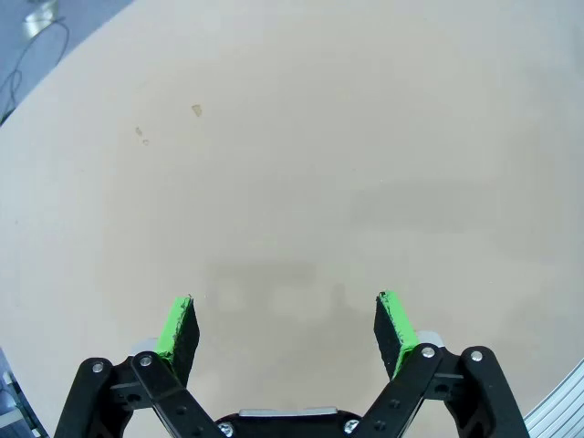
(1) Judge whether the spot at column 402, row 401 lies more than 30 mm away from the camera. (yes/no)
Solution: yes
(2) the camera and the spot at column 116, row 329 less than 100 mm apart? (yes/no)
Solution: no
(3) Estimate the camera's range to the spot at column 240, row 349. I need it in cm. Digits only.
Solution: 24.5
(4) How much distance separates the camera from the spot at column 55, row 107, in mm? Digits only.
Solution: 287
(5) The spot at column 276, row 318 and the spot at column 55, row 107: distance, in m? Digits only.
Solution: 0.327
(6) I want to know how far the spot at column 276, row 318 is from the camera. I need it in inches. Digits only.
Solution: 9.6
